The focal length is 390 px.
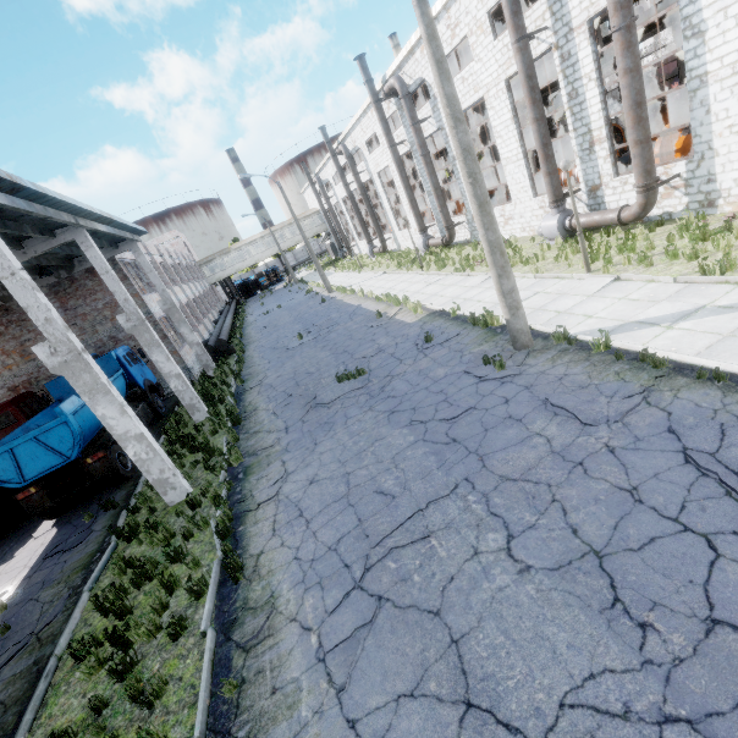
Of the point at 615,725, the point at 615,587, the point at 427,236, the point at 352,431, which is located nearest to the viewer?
the point at 615,725

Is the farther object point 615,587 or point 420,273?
point 420,273

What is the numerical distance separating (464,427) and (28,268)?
20.7 metres

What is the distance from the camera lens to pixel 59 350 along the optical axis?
8.72 meters

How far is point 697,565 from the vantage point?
3.98 metres

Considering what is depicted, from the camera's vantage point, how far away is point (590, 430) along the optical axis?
20.7ft

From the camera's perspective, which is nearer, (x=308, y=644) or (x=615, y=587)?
(x=615, y=587)

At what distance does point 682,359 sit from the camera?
6776 mm

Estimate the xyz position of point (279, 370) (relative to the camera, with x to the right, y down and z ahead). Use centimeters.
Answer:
(-401, 10, 1760)

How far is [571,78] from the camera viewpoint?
47.5 feet

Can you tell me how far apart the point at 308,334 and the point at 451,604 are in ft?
59.8

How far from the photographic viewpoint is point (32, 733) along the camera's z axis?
5.69m

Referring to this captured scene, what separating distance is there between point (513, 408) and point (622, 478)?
2611 millimetres

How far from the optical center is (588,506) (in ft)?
16.8

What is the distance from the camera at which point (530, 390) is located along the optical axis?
26.3ft

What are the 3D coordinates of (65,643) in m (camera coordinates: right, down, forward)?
(-5.47, 4.95, 7.08)

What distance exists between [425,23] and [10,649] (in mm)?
14428

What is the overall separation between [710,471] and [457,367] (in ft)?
19.9

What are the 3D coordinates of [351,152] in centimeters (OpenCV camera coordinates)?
(-162, -2017, 3674)

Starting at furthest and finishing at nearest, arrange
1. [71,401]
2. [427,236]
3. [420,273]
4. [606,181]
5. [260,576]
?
[427,236] > [420,273] > [606,181] > [71,401] > [260,576]

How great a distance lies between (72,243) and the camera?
53.4 ft

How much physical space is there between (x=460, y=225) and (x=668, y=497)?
24.2 metres

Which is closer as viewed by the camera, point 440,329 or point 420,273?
point 440,329
